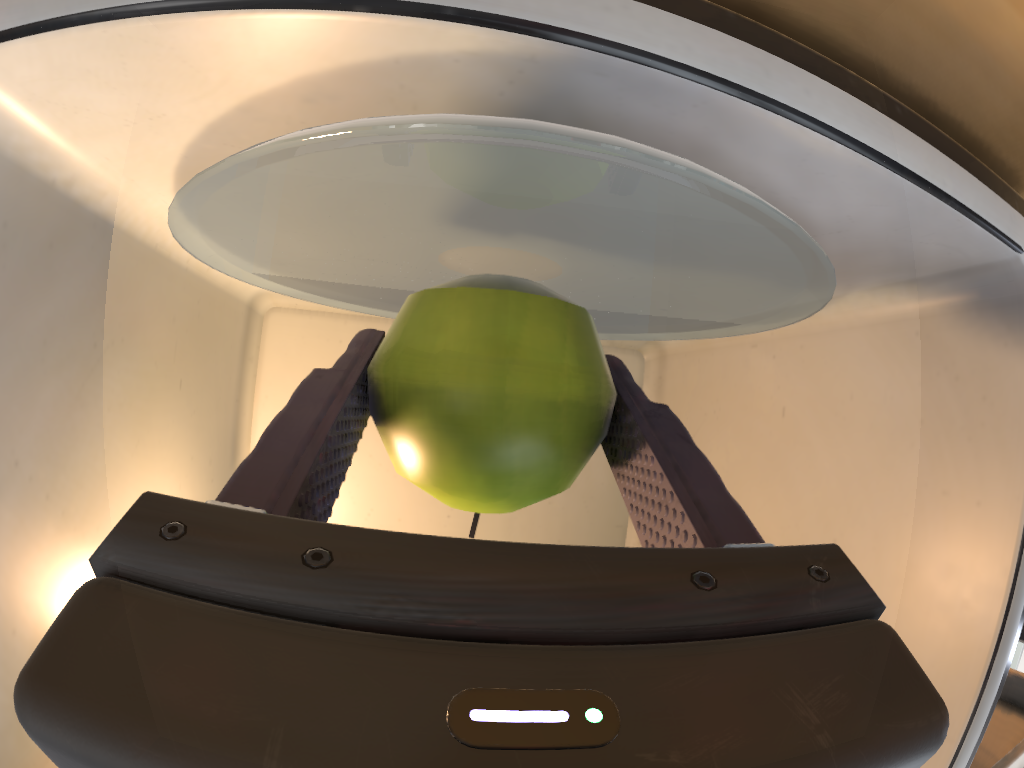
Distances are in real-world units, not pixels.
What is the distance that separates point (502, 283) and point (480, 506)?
0.067m

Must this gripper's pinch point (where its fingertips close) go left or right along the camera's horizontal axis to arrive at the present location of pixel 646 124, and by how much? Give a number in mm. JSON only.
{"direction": "right", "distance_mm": 41}

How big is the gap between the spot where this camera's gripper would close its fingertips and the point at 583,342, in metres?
0.064

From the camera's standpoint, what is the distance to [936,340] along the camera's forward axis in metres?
0.168

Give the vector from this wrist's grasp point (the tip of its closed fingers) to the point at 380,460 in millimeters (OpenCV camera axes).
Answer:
(-92, 65, 182)

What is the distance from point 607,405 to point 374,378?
7.1 cm

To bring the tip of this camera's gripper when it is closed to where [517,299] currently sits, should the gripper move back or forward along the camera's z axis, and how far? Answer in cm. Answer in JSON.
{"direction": "back", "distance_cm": 6.3}

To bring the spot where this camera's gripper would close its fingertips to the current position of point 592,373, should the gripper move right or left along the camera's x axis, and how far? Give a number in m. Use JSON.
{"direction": "right", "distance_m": 0.033}

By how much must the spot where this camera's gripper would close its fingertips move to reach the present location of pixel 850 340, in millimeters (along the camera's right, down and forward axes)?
(177, -16, 13)

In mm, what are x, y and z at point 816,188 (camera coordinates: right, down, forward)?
(85, -54, 121)

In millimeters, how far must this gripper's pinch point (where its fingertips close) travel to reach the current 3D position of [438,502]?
219

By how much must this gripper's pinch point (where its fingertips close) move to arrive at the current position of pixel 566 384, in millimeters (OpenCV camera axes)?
(24, 6, -68)

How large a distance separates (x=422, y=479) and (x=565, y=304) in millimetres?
67

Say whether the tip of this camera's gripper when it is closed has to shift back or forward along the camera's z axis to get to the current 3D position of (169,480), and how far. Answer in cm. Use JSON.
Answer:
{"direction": "forward", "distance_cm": 3.3}

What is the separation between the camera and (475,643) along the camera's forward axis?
60mm

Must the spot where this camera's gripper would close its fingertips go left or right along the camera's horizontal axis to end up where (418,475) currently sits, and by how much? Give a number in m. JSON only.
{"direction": "left", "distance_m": 0.018}

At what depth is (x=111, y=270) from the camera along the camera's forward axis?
0.541ft

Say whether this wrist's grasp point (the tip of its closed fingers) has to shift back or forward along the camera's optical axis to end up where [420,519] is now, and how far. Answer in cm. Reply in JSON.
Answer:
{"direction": "forward", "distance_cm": 18.7}

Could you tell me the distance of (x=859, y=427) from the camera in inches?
8.27

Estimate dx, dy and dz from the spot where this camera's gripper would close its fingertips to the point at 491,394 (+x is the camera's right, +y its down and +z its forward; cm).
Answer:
(0.4, 0.9, -7.3)
